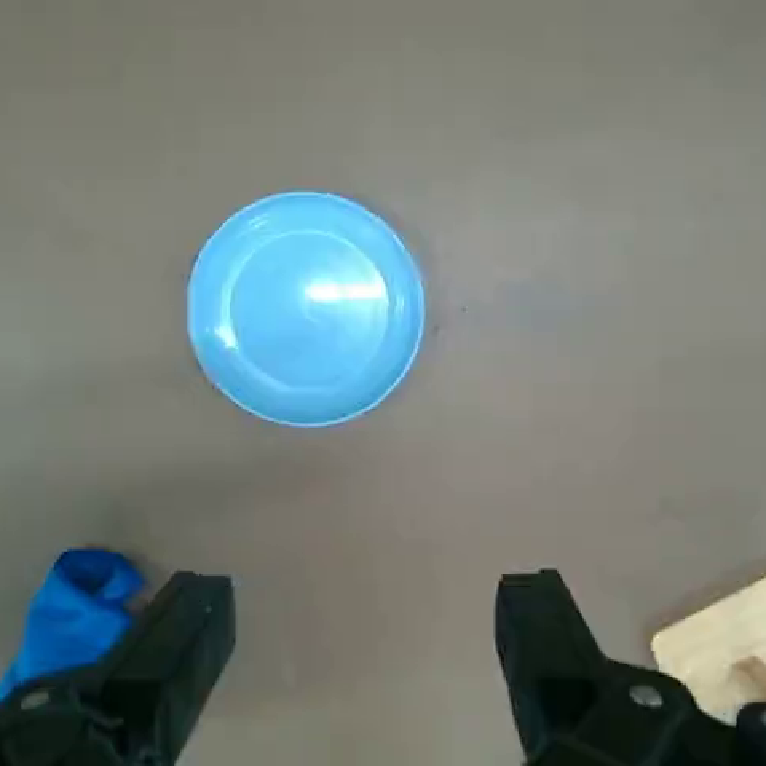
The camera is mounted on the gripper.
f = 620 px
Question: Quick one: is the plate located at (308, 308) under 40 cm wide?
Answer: Yes

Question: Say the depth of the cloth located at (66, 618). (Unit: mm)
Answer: Somewhere near 508 mm.

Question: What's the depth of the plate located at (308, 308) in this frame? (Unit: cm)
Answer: Close to 53.9 cm.

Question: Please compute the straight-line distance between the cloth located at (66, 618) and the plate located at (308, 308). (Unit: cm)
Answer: Estimated: 32.8 cm.

